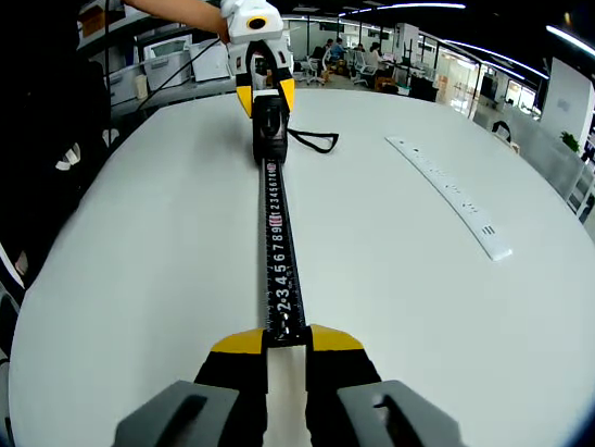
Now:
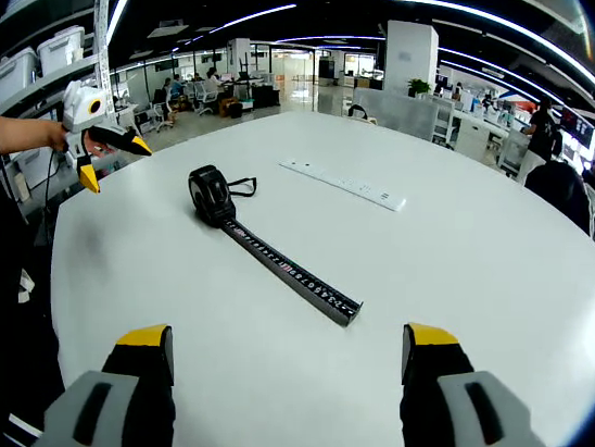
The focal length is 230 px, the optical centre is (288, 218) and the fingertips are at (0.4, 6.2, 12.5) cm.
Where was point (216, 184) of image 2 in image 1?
[270, 114]
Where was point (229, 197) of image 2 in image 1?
[284, 137]
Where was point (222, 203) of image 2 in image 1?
[271, 141]
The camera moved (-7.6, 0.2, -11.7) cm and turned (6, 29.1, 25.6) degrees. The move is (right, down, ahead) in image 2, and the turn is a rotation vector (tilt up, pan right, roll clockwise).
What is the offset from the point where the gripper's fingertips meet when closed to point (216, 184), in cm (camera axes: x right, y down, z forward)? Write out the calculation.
Same point in image 1: (270, 114)
Lens distortion: small
With the camera's turn undone = (270, 114) rotated by (-6, -29.1, -25.6) degrees = (92, 171)
Disparity in x = 92 - 216 = -124 px
Pixels from centre = 92 - 288 = -196 px
Depth = (focal length * move right - pixels from centre * move ahead) / disparity = (230 * (-7.6) - (-196) * (-11.7)) / (-124) = (-1748 - 2293.2) / (-124) = -4041.2 / (-124) = 32.6 cm
Right of the camera ~ -10.7 cm
Down from the camera ~ -5.1 cm
From the fingertips = (right, down, depth) - fingertips = (-10.7, -5.1, 32.6) - (0.4, 6.2, 12.5) = (-11.1, -11.3, 20.1) cm
Between the fingers? no
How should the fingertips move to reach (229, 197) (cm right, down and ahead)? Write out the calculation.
Same point in image 1: (284, 137)
Lens distortion: small
With the camera's turn undone = (284, 137) rotated by (-6, -29.1, -25.6) degrees = (123, 190)
Disparity in x = 123 - 229 = -106 px
Pixels from centre = 123 - 288 = -165 px
Depth = (focal length * move right - pixels from centre * move ahead) / disparity = (230 * (-7.6) - (-165) * (-11.7)) / (-106) = (-1748 - 1930.5) / (-106) = -3678.5 / (-106) = 34.7 cm
Right of the camera ~ -9.2 cm
Down from the camera ~ -3.3 cm
From the fingertips = (right, down, depth) - fingertips = (-9.2, -3.3, 34.7) - (0.4, 6.2, 12.5) = (-9.6, -9.5, 22.2) cm
Between the fingers? no
